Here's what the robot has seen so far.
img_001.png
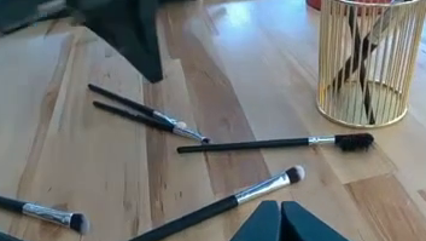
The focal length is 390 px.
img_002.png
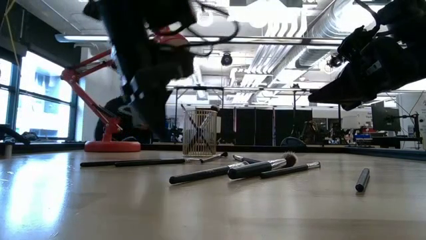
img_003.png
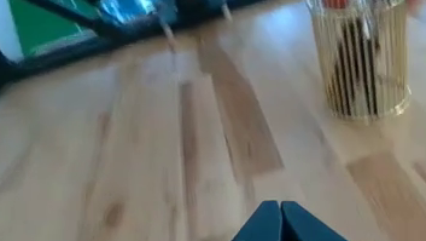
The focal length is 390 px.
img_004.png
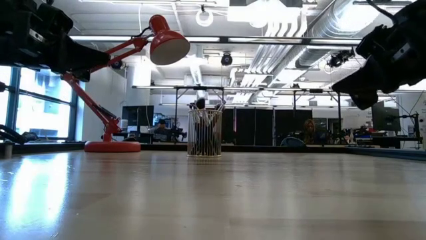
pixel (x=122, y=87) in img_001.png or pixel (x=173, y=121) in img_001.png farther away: pixel (x=122, y=87) in img_001.png
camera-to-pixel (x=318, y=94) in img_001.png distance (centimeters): 33.9
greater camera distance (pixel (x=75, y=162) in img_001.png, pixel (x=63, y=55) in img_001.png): pixel (x=63, y=55) in img_001.png
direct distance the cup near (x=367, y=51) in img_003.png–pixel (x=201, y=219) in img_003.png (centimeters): 18.8
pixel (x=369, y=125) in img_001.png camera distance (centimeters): 30.5
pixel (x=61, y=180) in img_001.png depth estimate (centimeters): 30.2
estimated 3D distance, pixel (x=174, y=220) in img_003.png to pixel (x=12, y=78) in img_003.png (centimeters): 54.2
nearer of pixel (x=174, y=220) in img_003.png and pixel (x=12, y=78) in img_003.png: pixel (x=174, y=220) in img_003.png
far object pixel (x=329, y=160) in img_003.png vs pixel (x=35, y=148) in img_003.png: pixel (x=35, y=148) in img_003.png
